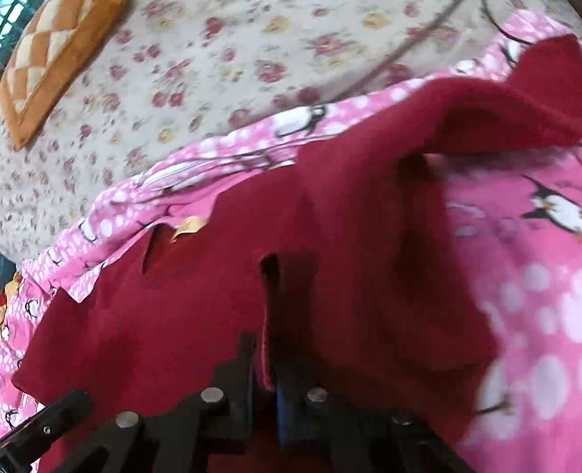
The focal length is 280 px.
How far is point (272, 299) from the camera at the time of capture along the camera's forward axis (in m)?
0.132

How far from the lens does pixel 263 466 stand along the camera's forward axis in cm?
7.7

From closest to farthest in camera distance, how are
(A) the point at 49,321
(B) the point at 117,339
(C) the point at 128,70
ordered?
1. (B) the point at 117,339
2. (A) the point at 49,321
3. (C) the point at 128,70

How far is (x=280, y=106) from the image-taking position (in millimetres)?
231

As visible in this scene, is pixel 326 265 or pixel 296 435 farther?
pixel 326 265

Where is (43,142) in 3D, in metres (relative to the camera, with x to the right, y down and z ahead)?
(-0.447, -0.200, 0.332)

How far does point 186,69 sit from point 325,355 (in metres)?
0.323

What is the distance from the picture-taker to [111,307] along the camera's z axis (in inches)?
8.96

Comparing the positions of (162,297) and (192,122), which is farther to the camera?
(192,122)

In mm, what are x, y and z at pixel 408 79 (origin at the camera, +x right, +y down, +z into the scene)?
(110, -145, 204)

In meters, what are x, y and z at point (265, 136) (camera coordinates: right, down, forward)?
(-0.021, -0.091, 0.236)

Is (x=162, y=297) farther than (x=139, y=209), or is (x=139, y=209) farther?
(x=139, y=209)

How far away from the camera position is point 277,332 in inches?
4.65

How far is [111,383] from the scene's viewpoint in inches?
5.97

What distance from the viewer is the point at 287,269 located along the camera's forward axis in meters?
0.143

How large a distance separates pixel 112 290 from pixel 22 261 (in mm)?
586

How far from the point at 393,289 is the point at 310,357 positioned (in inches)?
1.76

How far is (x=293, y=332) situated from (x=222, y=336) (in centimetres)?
4.3

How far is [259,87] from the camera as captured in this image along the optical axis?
0.239 m

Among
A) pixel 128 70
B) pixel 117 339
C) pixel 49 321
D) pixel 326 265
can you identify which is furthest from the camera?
pixel 128 70

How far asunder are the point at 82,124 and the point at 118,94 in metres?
0.092

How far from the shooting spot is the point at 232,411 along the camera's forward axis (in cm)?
6.9

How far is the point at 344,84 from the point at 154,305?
0.246 meters
